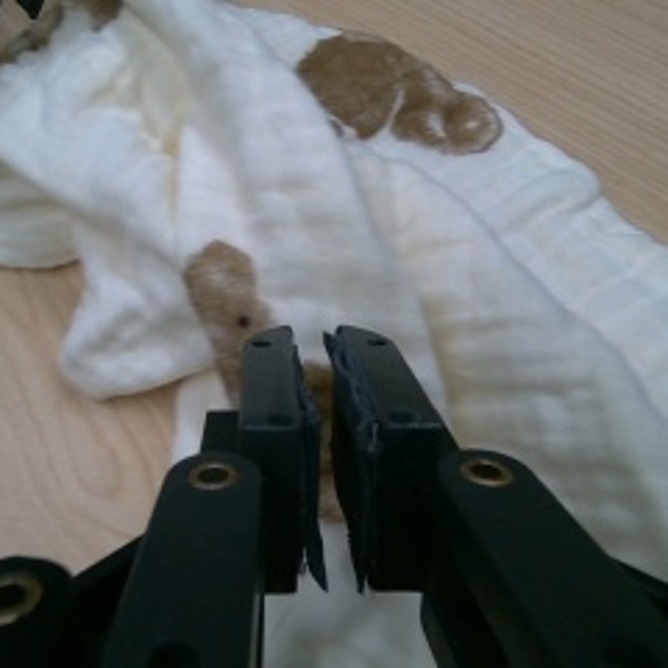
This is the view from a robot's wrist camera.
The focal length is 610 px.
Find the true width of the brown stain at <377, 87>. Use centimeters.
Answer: The brown stain at <377, 87>: about 2.4 centimeters.
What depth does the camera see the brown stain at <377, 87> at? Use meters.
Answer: Around 0.169 meters.
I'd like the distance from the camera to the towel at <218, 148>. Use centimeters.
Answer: Depth: 13.1 centimeters.
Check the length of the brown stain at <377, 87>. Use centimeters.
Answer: around 5.5 centimeters
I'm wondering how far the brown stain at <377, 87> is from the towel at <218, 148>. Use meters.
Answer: That's roughly 0.064 meters.
